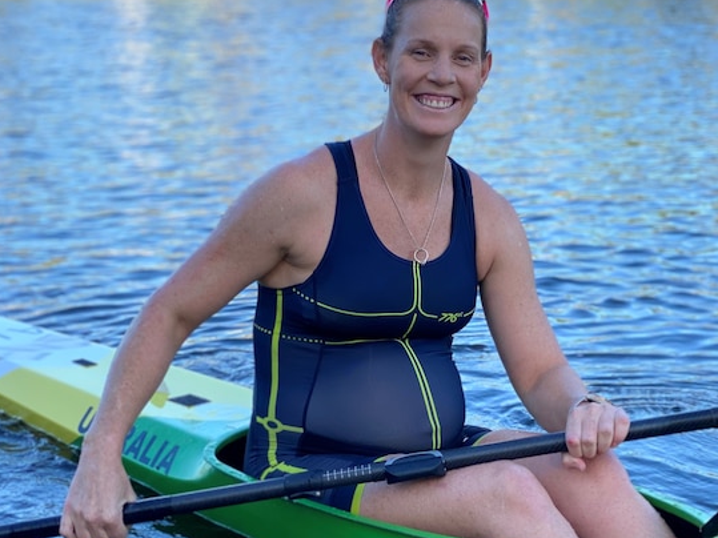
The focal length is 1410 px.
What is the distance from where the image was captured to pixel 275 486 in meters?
4.12

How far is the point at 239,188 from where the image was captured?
508 inches

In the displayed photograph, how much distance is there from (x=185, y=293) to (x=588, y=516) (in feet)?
4.35

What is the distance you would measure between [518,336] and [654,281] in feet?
15.5

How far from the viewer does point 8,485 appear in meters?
6.03

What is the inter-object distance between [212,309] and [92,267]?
594 cm

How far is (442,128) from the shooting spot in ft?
13.4

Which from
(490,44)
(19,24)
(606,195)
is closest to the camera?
(606,195)

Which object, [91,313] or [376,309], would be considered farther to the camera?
[91,313]

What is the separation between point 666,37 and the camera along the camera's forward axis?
2456cm

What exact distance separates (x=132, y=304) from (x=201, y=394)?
2.80m

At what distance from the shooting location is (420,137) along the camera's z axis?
13.6 ft

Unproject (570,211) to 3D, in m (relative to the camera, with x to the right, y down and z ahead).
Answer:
(1.67, -0.46, 11.13)

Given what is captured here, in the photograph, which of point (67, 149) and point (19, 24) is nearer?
point (67, 149)

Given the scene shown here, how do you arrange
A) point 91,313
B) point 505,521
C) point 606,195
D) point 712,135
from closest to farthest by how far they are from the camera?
point 505,521 → point 91,313 → point 606,195 → point 712,135

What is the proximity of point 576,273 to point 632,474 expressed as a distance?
3.42m

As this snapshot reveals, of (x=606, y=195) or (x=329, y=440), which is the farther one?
(x=606, y=195)

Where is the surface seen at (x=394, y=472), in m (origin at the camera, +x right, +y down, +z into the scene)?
(0.10, 0.58, 4.03)

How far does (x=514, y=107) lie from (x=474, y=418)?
36.6ft

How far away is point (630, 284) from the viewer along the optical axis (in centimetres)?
890

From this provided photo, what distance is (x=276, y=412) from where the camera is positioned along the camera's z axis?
14.6 ft

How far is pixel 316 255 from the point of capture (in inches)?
165

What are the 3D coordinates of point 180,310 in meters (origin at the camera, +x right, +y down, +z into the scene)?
(-0.53, 0.12, 4.14)
